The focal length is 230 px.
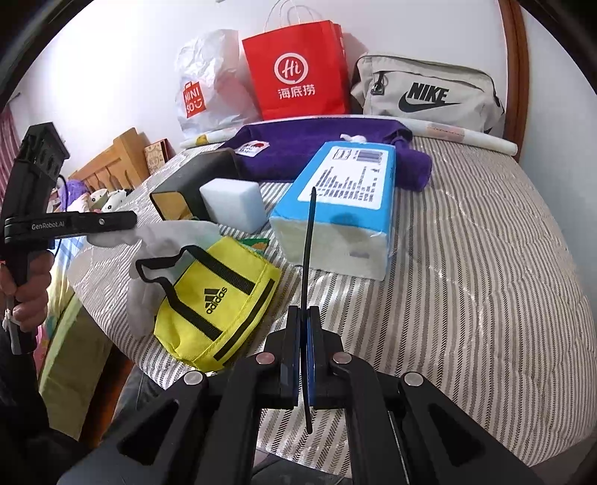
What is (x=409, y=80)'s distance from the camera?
346 millimetres

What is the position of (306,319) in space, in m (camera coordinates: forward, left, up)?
(0.111, -0.001, -0.033)

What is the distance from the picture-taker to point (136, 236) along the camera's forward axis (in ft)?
0.545

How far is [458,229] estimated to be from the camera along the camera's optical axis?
0.686 ft

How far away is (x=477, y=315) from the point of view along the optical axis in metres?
0.143

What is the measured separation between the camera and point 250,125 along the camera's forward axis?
46.8cm

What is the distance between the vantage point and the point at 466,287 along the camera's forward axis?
0.162 metres

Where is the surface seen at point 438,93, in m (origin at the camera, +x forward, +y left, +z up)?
(0.331, -0.285, 0.338)

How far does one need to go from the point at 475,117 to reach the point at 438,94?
0.320 ft

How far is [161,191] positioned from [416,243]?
30.6 cm

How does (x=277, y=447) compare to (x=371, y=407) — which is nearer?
(x=371, y=407)

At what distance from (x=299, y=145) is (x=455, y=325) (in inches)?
15.47

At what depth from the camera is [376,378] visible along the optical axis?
0.066 metres

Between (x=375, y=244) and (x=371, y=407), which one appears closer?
(x=371, y=407)

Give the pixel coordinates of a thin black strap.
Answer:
[309, 242]

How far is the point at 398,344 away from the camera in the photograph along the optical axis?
146mm

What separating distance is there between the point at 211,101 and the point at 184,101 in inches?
4.53

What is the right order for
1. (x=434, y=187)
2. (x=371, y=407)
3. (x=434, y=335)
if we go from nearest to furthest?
(x=371, y=407) → (x=434, y=335) → (x=434, y=187)

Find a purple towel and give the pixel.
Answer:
(314, 147)

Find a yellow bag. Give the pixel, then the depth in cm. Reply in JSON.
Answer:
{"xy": [220, 298], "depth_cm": 16.3}
